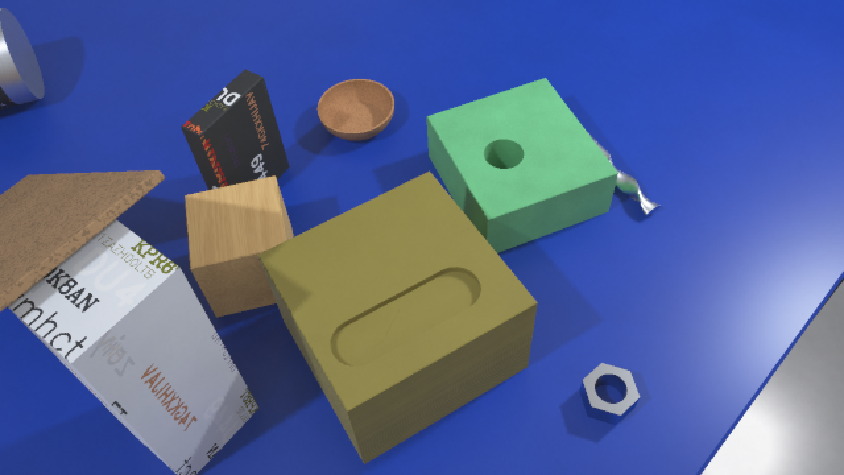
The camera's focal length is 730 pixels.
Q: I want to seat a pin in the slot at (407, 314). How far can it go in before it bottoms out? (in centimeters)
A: 0.4
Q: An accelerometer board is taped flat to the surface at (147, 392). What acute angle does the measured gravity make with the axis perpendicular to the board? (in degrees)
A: 90
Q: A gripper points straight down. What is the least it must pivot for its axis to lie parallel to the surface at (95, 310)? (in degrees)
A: 90
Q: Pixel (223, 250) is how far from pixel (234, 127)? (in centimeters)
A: 7.8
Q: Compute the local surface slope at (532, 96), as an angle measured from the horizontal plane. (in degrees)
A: 0
